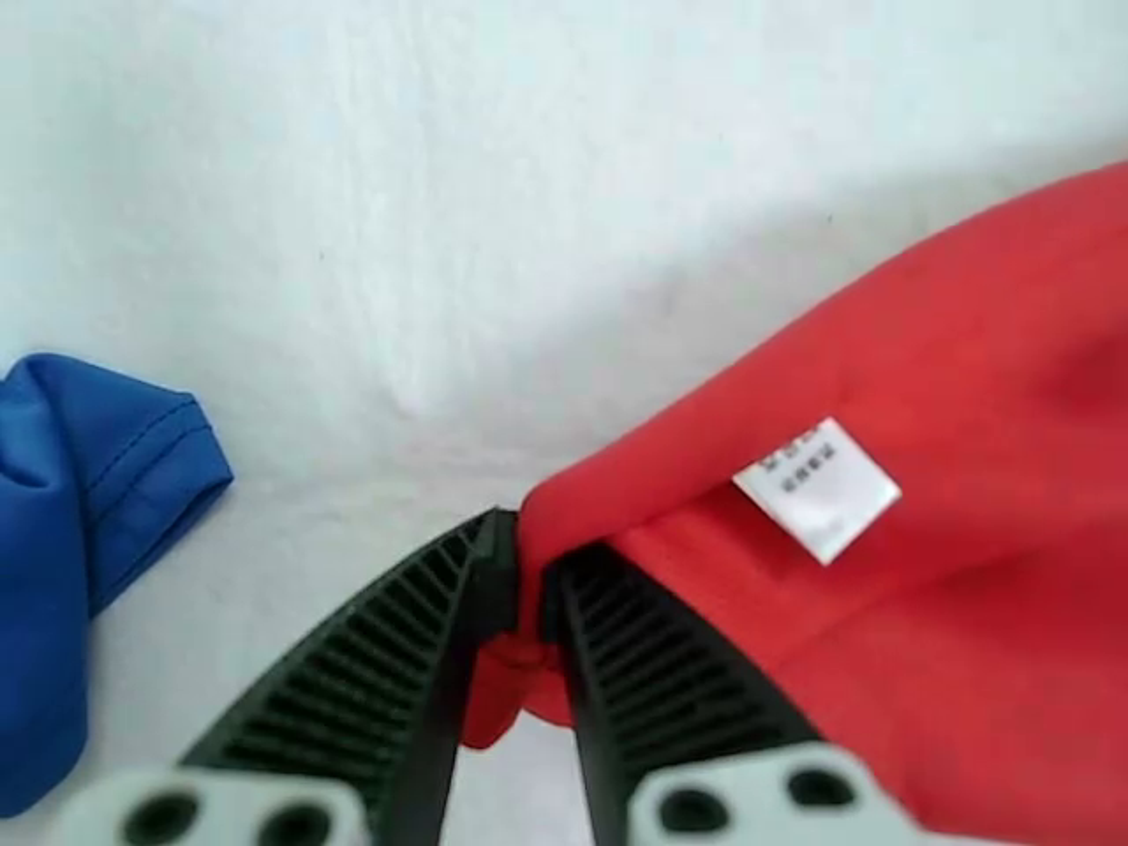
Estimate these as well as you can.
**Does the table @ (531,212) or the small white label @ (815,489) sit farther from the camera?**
The table, I'd say.

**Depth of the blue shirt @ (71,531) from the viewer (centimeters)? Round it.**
Somewhere near 14 centimeters.

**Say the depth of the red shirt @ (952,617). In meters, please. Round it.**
Looks like 0.13 meters.

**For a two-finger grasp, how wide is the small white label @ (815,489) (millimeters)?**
Just about 19 millimeters.

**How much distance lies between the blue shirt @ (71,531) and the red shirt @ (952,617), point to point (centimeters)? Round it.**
They're about 15 centimeters apart.

